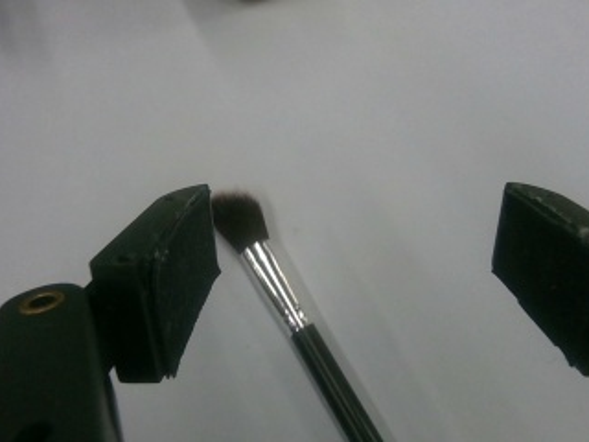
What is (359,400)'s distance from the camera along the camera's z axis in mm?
165

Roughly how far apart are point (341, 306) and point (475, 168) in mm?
104

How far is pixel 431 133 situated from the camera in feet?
0.72

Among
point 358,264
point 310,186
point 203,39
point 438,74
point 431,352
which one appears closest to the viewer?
point 431,352

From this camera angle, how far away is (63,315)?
6.8 centimetres

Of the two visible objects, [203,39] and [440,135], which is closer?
[440,135]

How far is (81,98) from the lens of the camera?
253 mm

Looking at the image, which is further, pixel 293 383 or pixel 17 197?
pixel 17 197

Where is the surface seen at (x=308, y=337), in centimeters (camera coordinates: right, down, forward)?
(0.6, 5.0, 17.1)

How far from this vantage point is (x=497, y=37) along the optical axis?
24.7 centimetres

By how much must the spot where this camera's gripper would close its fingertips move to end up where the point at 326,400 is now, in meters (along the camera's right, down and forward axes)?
(-0.004, 0.066, 0.053)

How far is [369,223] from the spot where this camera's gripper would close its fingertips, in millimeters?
91

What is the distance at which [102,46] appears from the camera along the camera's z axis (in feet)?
0.89

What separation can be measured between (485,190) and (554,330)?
0.14m

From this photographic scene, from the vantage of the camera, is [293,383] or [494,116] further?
[494,116]

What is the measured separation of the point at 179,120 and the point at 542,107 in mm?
211

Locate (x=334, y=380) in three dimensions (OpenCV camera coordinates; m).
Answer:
(0.017, 0.066, 0.163)

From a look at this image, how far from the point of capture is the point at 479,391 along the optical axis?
0.525ft

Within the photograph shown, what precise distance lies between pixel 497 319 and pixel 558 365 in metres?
0.03

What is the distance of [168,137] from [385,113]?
125 millimetres

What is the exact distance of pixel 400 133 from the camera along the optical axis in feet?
0.73

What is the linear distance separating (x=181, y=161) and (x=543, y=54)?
23.0 centimetres

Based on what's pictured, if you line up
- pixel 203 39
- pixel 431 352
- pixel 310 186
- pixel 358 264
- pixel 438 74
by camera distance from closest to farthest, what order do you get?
pixel 431 352
pixel 358 264
pixel 310 186
pixel 438 74
pixel 203 39

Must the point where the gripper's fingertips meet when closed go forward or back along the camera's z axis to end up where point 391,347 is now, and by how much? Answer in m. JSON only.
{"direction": "forward", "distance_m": 0.062}

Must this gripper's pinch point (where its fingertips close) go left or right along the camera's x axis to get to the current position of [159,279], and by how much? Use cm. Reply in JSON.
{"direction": "left", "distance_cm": 4.3}

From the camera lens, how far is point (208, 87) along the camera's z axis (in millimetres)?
247

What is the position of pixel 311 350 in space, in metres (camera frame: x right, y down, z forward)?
(0.008, 0.055, 0.169)
